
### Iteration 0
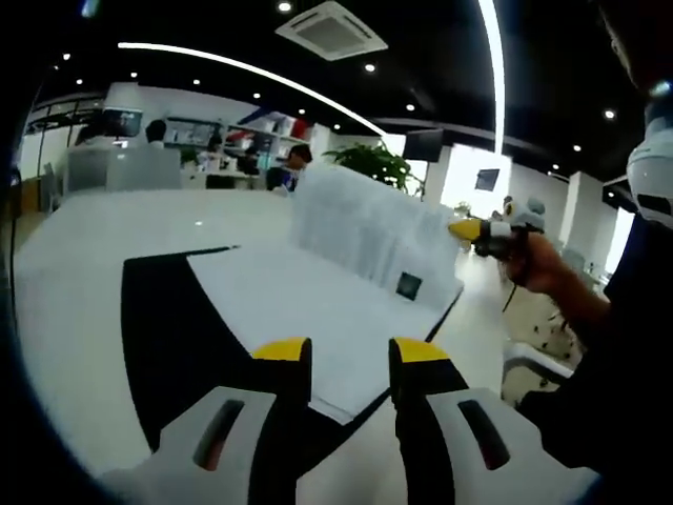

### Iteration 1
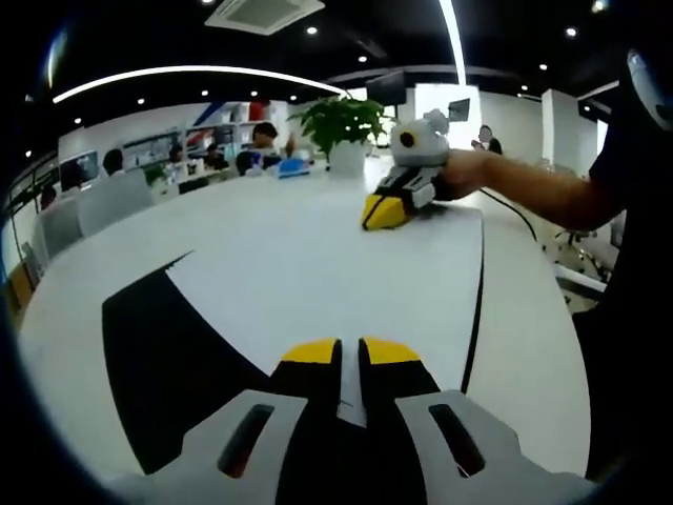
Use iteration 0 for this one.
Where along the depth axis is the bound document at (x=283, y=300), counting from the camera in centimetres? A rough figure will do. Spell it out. twenty-three centimetres
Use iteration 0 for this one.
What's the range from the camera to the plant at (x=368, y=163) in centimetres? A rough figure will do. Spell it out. seventy-nine centimetres
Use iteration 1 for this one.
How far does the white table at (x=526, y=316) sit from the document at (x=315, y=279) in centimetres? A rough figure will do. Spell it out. eighteen centimetres
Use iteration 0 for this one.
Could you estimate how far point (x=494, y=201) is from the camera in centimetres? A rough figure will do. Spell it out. four hundred thirteen centimetres
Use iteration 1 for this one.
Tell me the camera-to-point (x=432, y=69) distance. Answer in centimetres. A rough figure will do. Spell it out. three hundred forty-four centimetres
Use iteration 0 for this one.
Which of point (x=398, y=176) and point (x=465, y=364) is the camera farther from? point (x=398, y=176)
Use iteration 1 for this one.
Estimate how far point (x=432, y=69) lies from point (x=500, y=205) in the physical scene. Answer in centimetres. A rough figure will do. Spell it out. five hundred seven centimetres
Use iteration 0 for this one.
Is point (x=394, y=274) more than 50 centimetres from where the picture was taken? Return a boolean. false
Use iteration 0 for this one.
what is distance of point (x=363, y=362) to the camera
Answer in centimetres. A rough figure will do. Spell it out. seventeen centimetres
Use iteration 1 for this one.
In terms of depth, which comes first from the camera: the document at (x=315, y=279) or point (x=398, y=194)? the document at (x=315, y=279)
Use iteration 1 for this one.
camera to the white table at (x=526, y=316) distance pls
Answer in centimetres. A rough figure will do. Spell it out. twelve centimetres
